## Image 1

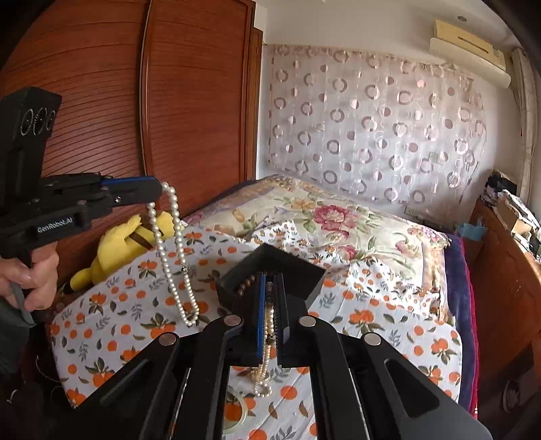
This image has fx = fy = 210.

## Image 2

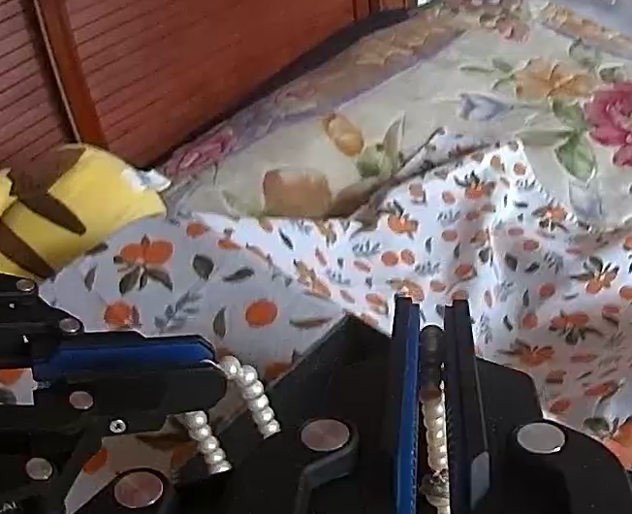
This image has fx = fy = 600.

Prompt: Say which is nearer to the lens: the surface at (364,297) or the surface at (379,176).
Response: surface at (364,297)

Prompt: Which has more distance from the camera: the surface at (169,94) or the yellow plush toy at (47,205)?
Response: surface at (169,94)

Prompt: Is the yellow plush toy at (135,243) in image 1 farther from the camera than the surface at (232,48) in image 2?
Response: Nope

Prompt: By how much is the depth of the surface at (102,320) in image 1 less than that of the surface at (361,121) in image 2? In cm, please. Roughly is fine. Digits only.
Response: 67

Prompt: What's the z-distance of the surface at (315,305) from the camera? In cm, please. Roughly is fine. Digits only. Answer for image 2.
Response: 37

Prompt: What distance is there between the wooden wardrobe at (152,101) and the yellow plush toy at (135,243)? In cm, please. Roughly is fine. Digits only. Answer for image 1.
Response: 62

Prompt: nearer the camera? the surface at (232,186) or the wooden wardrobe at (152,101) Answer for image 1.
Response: wooden wardrobe at (152,101)

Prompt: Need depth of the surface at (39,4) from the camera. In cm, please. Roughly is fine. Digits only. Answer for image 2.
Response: 75

